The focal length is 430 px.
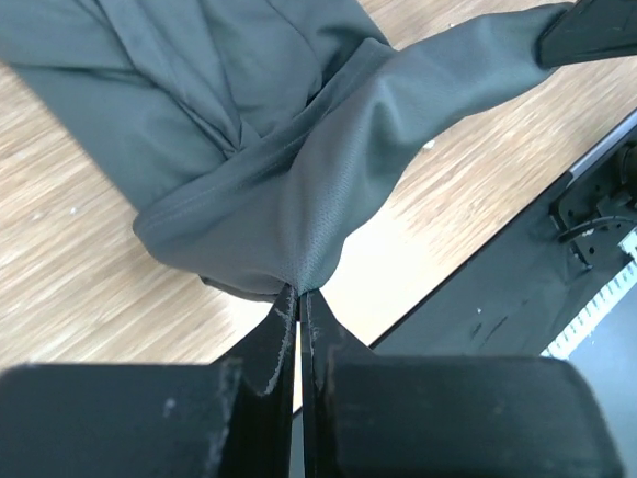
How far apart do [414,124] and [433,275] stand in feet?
0.636

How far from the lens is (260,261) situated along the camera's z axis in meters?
0.162

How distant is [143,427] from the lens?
0.031 m

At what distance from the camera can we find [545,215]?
377 mm

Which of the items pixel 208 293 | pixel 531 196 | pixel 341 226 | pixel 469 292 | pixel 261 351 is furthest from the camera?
pixel 531 196

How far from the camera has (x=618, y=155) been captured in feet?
1.282

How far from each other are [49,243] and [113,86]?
104 mm

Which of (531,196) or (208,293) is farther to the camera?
(531,196)

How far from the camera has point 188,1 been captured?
267 millimetres

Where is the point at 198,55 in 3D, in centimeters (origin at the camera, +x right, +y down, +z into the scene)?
(-7.5, -11.6, 26.8)

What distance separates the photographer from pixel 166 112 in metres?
0.267

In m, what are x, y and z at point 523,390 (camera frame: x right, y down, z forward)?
(0.016, 0.012, 0.034)

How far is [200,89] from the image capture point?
0.874 ft

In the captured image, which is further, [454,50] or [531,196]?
[531,196]

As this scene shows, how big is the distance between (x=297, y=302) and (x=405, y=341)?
0.223 meters

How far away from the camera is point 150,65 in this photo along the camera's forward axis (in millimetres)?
255

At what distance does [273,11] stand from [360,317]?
0.223 m

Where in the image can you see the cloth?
(288, 183)
